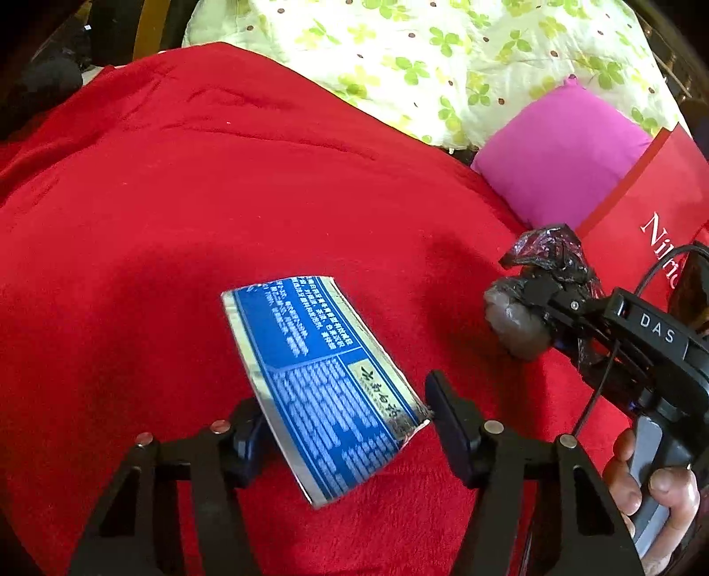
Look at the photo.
Prompt: The spot at (400, 473) vs the spot at (362, 90): is the first one farther from the camera?
Response: no

Prompt: The spot at (548, 422) is how far from the camera (inches)? Digits only.
Response: 6.4

Prompt: camera to the spot at (275, 504) longer than camera to the spot at (442, 155)?
Response: no

Prompt: Compared with the spot at (520, 178), is the spot at (515, 282) farther from the camera?
Response: no

Prompt: What's the straight distance from the spot at (548, 422) over to the spot at (515, 282) (inches)? Digits only.
Response: 4.9

